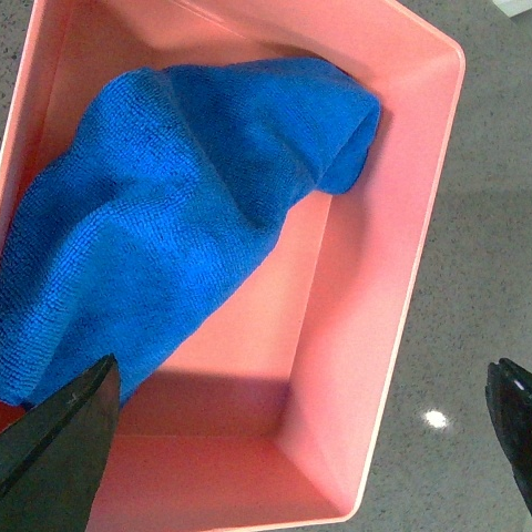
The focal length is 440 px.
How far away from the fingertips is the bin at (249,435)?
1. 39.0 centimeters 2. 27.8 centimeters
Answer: 2. 27.8 centimeters
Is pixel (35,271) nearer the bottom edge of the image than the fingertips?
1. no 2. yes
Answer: 1. no
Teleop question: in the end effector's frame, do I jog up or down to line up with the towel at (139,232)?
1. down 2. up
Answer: 1. down
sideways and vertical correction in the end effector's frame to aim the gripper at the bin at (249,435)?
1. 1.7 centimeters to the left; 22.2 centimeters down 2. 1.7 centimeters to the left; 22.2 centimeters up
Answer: 1. 1.7 centimeters to the left; 22.2 centimeters down
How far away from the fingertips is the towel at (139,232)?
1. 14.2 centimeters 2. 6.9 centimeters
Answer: 1. 14.2 centimeters
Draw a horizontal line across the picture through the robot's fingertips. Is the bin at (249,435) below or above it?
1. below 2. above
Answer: 1. below
